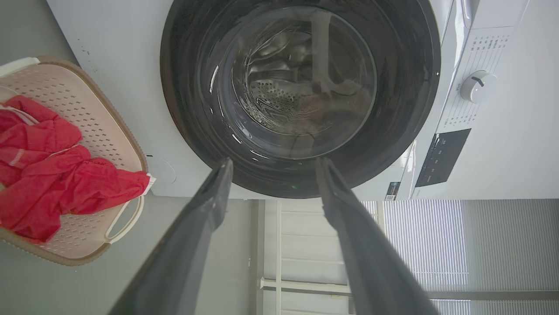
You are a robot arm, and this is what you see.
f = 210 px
Of the surface at <173, 29> and the surface at <157, 77>, the one farther from the camera is the surface at <157, 77>.
Of the surface at <357, 127> and the surface at <339, 38>, the one farther from the camera is the surface at <357, 127>.
Of the surface at <214, 156> and the surface at <66, 78>, the one farther from the camera is the surface at <214, 156>.
In camera coordinates, the surface at <44, 174> has a depth of 13.7 inches.
The straight-line distance between the surface at <66, 78> and the surface at <173, 29> is 7.6 inches.
